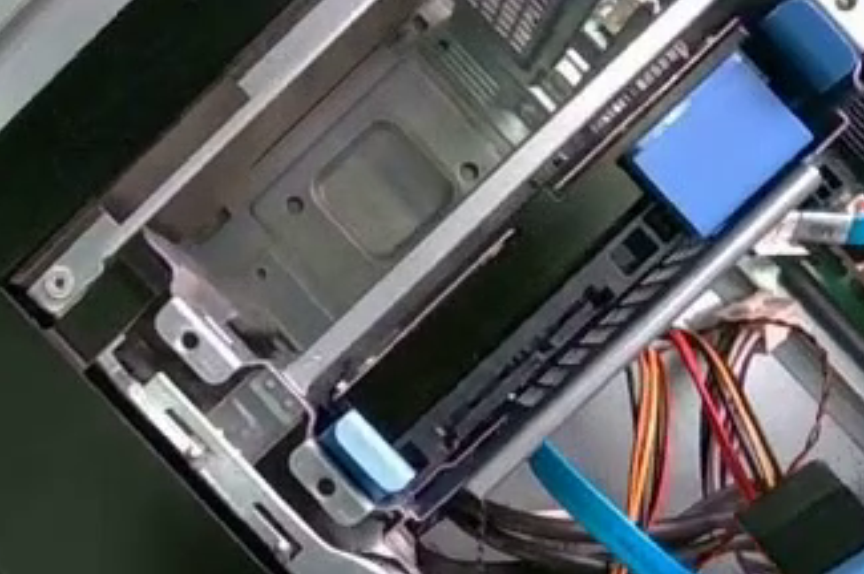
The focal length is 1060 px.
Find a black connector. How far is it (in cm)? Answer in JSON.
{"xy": [806, 524], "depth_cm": 13.8}
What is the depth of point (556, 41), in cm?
27.9
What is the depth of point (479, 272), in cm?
19.2
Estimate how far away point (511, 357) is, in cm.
19.3
